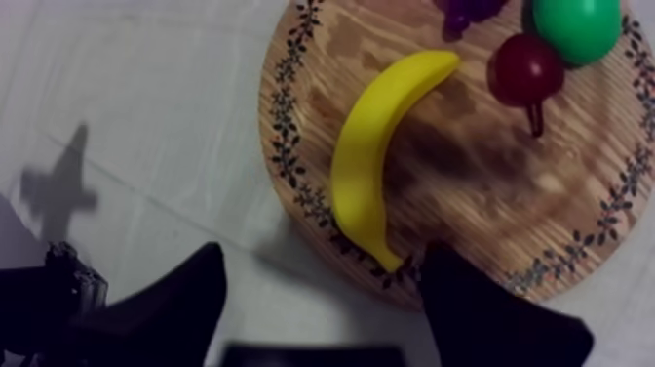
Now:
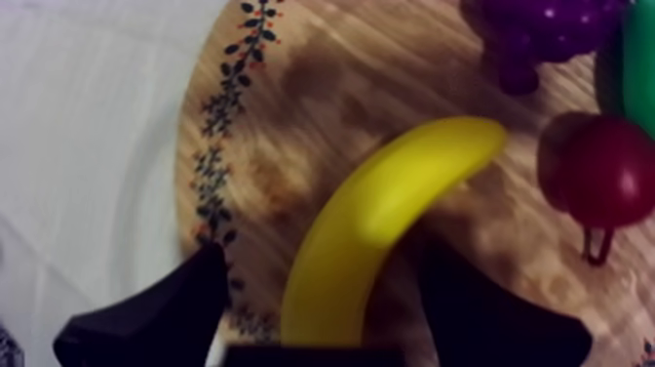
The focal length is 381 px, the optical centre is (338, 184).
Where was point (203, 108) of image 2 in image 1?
[276, 66]
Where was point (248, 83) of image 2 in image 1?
[304, 50]
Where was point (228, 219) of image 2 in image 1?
[295, 129]
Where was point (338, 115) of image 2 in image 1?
[360, 63]
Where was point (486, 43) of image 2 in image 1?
[446, 13]
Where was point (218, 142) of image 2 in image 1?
[287, 84]
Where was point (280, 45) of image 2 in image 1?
[322, 27]
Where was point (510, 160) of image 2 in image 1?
[468, 77]
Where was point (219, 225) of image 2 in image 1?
[289, 134]
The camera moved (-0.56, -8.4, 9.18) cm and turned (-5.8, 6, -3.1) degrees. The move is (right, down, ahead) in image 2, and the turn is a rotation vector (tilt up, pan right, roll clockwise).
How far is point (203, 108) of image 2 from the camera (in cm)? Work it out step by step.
Same point in image 1: (276, 66)
Lens distortion: too large to triangulate
Depth by eye ≈ 16.5 cm
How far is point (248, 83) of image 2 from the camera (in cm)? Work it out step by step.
Same point in image 1: (304, 50)
Lens distortion: too large to triangulate
Depth by eye ≈ 16.4 cm
